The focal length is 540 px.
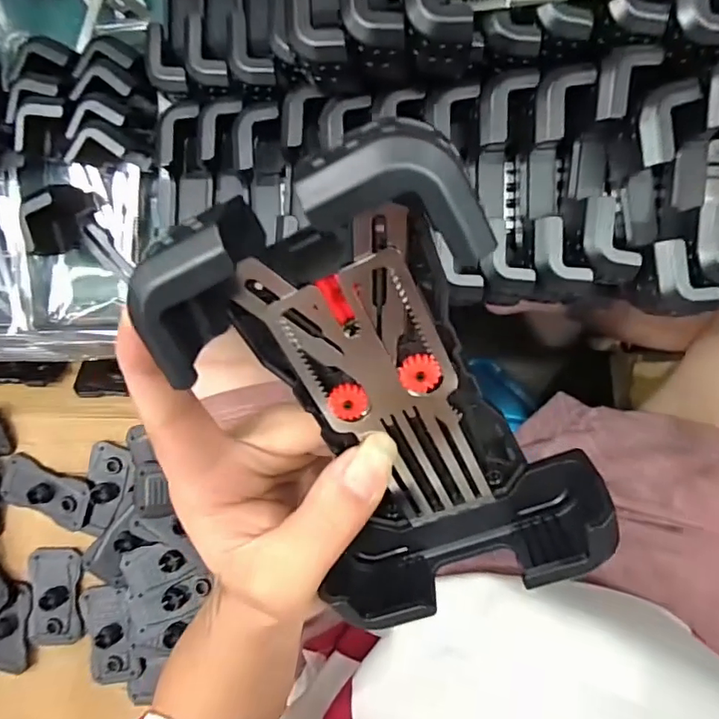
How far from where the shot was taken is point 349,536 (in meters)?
0.177

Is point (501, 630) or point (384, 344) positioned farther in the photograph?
point (501, 630)

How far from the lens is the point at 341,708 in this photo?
1.231 ft

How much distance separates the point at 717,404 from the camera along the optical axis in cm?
45.5

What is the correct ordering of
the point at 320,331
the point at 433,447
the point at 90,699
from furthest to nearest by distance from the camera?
1. the point at 90,699
2. the point at 433,447
3. the point at 320,331

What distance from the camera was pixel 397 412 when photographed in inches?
6.64

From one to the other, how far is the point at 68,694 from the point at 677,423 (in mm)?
738

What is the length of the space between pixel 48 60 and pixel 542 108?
27.3 cm

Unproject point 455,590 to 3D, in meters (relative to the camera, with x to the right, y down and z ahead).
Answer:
(0.069, 0.167, 0.383)

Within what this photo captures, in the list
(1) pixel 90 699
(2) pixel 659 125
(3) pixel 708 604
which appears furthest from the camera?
(1) pixel 90 699

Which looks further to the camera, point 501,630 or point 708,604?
point 708,604

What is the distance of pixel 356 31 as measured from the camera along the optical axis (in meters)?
0.210

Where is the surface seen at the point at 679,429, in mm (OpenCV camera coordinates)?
(269, 60, 457)

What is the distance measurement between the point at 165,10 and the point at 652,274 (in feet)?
0.921

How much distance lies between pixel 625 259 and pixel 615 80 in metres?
0.073

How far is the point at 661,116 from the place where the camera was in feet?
0.746

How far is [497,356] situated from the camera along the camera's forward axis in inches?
41.68

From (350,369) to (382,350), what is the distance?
0.037ft

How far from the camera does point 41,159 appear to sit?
13.34 inches

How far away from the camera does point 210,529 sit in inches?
7.08

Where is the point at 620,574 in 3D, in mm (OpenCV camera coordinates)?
(215, 178, 442)

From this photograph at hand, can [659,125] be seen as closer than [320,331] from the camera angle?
No
